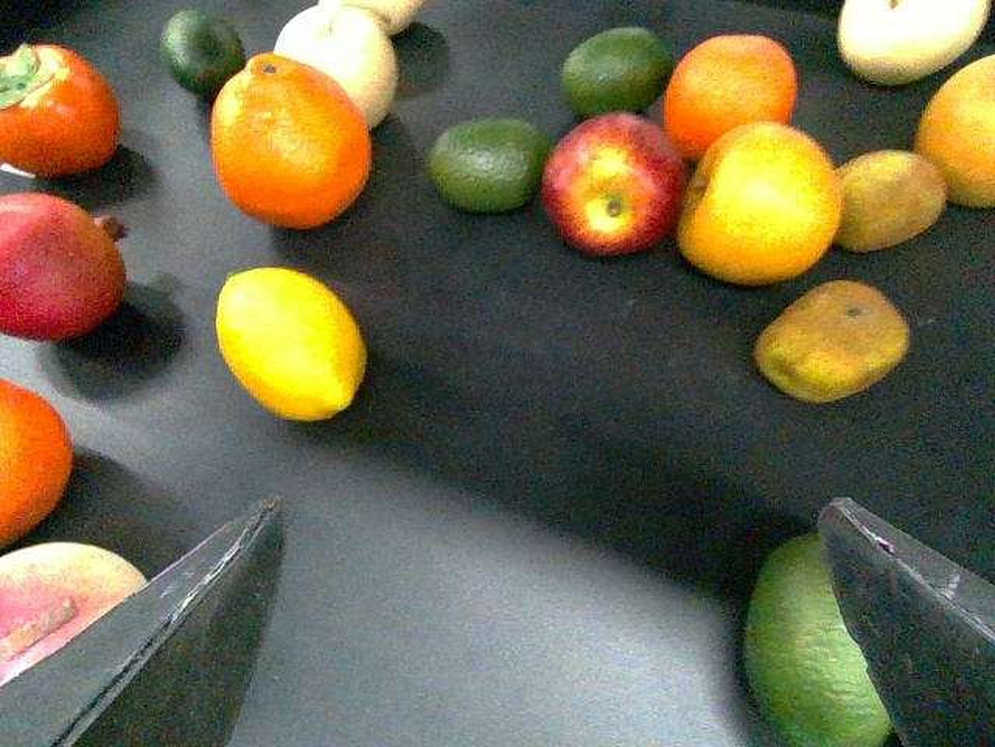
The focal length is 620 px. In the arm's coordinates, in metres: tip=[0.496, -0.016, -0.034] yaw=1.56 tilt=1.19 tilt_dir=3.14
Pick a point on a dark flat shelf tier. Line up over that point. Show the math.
Dark flat shelf tier: at (513, 652)
Spot straight below the gripper: (516, 725)
Error right in the picture ~ 0.000 m
Error up in the picture ~ 0.027 m
Picture right, in the arm's axes = (cos(yaw), sin(yaw)) = (cos(1.56), sin(1.56)) = (0.011, 1.000)
Picture up, in the arm's axes = (-sin(yaw), cos(yaw)) = (-1.000, 0.011)
Move = error right * picture right + error up * picture up = 0.000 * (0.011, 1.000) + 0.027 * (-1.000, 0.011) = (-0.027, 0.000) m
New position = tip + move = (0.496, -0.016) + (-0.027, 0.000) = (0.469, -0.016) m
Distance to move = sqrt((-0.027)**2 + 0.000**2) = 0.027 m
Lined up before moving (within 0.02 m)? 0.027 >= 0.02, so no
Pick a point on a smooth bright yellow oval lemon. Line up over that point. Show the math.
Smooth bright yellow oval lemon: at (291, 341)
Spot straight below the gripper: (516, 725)
Error right in the picture ~ -0.105 m
Error up in the picture ~ 0.146 m
Picture right, in the arm's axes = (cos(yaw), sin(yaw)) = (cos(1.56), sin(1.56)) = (0.011, 1.000)
Picture up, in the arm's axes = (-sin(yaw), cos(yaw)) = (-1.000, 0.011)
Move = error right * picture right + error up * picture up = -0.105 * (0.011, 1.000) + 0.146 * (-1.000, 0.011) = (-0.147, -0.103) m
New position = tip + move = (0.496, -0.016) + (-0.147, -0.103) = (0.349, -0.119) m
Distance to move = sqrt((-0.147)**2 + (-0.103)**2) = 0.179 m
Lined up before moving (within 0.02 m)? 0.179 >= 0.02, so no
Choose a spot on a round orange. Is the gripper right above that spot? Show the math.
Round orange: at (291, 137)
Spot straight below the gripper: (516, 725)
Error right in the picture ~ -0.125 m
Error up in the picture ~ 0.270 m
Picture right, in the arm's axes = (cos(yaw), sin(yaw)) = (cos(1.56), sin(1.56)) = (0.011, 1.000)
Picture up, in the arm's axes = (-sin(yaw), cos(yaw)) = (-1.000, 0.011)
Move = error right * picture right + error up * picture up = -0.125 * (0.011, 1.000) + 0.270 * (-1.000, 0.011) = (-0.271, -0.122) m
New position = tip + move = (0.496, -0.016) + (-0.271, -0.122) = (0.225, -0.138) m
Distance to move = sqrt((-0.271)**2 + (-0.122)**2) = 0.297 m
Lined up (within 0.02 m)? 0.297 >= 0.02, so no
